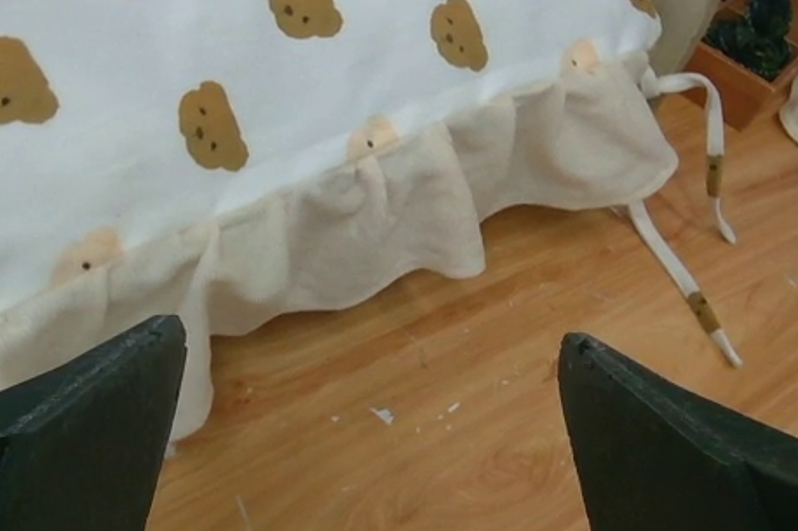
Report the distance the cushion @ 100,46 lies ahead of the fingertips along the gripper's heading. Give it in inches.
6.0 inches

Would you need to slide right to line up with the cushion @ 100,46? Return a boolean.
false

